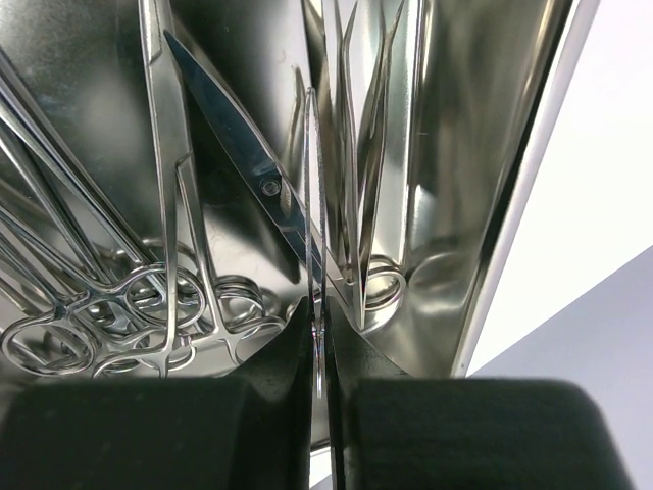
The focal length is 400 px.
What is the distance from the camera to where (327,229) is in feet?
0.427

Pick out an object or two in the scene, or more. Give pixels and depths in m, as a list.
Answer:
- thin steel forceps [320,185]: 0.119 m

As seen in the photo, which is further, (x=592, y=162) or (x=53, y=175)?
(x=592, y=162)

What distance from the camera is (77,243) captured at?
0.366 ft

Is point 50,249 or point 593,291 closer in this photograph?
point 50,249

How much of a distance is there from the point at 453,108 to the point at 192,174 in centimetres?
7.3

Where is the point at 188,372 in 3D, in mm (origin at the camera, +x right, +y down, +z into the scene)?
(-52, 50, 154)

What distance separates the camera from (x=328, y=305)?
0.126 metres

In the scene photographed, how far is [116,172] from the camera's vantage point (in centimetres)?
10.1

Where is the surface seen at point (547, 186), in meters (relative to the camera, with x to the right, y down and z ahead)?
(0.088, -0.022, 0.152)

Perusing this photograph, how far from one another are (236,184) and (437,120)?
0.199 ft

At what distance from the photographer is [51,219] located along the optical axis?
4.11 inches

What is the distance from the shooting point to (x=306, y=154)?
110mm

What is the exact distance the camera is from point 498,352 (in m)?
0.261

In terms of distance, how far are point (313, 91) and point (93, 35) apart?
49 mm

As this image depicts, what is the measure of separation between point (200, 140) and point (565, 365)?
30.4 centimetres

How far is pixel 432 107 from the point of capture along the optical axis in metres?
0.112
